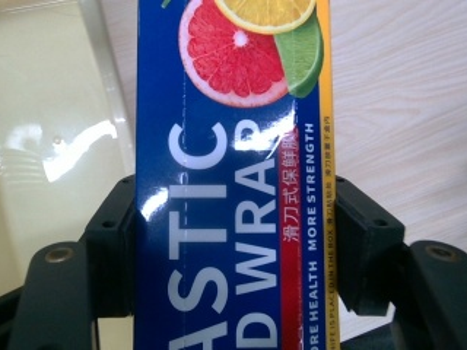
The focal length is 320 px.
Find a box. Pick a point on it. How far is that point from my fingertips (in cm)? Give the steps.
Where the fingertips would meet: pixel (227, 196), depth ≈ 11.4 cm
Box: pixel (235, 177), depth ≈ 8.1 cm
Ahead = object depth - fingertip depth = 8.1 - 11.4 = -3.3 cm
Right of the fingertips ≈ 0.0 cm
Down from the fingertips ≈ -0.7 cm
Straight-line distance = √(ahead² + right² + down²) = √((-3.3)² + 0.0² + (-0.7)²) = 3.4 cm
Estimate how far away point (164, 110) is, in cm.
8.2
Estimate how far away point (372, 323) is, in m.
0.39
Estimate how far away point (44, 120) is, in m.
0.33
